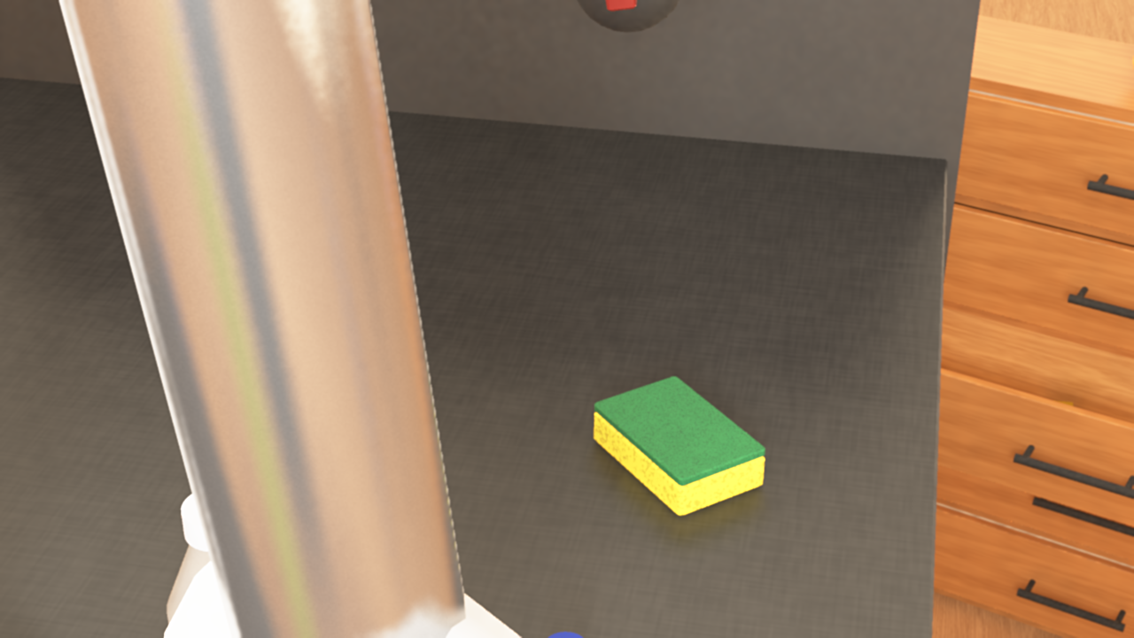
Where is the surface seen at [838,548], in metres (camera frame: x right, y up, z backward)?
(0.159, -0.134, -0.996)

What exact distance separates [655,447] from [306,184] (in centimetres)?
61.7

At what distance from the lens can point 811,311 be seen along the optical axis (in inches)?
48.58

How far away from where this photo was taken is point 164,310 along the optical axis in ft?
1.537

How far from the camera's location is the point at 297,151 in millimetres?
435

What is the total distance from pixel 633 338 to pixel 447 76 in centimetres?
41.7

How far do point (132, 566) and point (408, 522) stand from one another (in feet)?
1.673

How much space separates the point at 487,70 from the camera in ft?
4.935

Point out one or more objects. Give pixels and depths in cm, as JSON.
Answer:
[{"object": "sponge", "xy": [679, 445], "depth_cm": 103.7}]

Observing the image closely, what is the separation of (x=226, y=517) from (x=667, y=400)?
59.4 cm

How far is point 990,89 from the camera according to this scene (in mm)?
1976

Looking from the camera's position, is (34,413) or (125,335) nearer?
(34,413)

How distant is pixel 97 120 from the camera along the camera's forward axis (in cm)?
44.7

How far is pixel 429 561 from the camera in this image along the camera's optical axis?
1.747ft

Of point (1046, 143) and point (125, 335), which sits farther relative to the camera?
point (1046, 143)

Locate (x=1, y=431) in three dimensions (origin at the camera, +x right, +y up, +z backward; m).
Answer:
(-0.364, -0.072, -1.099)

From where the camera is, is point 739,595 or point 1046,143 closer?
point 739,595

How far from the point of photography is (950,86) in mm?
1425
